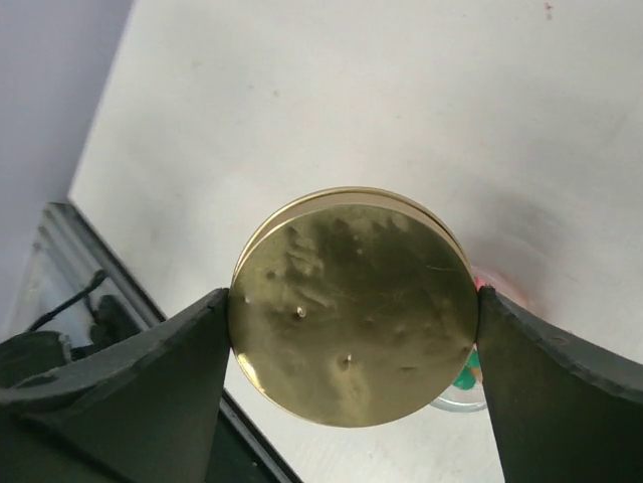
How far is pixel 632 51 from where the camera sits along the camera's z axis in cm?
24.0

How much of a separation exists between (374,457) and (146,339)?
0.286 metres

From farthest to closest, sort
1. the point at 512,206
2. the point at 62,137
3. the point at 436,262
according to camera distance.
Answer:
the point at 62,137
the point at 512,206
the point at 436,262

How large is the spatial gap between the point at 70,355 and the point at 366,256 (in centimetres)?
44.4

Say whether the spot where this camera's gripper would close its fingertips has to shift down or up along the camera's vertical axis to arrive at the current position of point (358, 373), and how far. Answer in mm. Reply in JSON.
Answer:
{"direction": "down", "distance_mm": 24}

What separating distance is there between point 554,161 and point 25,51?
0.628 m

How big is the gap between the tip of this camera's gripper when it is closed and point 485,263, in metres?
0.171

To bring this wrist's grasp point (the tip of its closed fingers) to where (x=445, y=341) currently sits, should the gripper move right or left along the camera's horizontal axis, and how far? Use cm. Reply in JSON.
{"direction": "right", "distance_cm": 2.8}

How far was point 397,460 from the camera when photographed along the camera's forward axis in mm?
321

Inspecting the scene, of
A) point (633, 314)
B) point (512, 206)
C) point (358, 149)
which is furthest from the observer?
point (358, 149)

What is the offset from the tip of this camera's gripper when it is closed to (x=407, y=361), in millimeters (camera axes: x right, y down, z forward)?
(16, 20, -11)

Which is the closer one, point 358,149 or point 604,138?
point 604,138

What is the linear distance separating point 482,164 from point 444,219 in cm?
4.6

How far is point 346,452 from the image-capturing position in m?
0.349

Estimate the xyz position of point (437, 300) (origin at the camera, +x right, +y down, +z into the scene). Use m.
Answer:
(0.036, 0.018, 0.132)

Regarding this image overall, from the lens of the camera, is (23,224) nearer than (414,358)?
No

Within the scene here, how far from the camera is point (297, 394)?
144 millimetres

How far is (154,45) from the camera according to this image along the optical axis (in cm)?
54.2

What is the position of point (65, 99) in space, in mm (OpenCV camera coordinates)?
(-351, -196, 629)

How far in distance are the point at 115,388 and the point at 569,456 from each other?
0.084 meters

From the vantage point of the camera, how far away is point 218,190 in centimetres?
45.7

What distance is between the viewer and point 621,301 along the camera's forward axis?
0.237 meters

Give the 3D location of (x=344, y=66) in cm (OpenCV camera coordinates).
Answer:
(2.0, -14.7, 36.7)

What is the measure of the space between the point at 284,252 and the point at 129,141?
0.507 meters

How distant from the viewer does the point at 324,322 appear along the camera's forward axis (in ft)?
0.452

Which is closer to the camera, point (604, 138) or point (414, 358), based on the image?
point (414, 358)

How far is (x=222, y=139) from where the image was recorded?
45.7cm
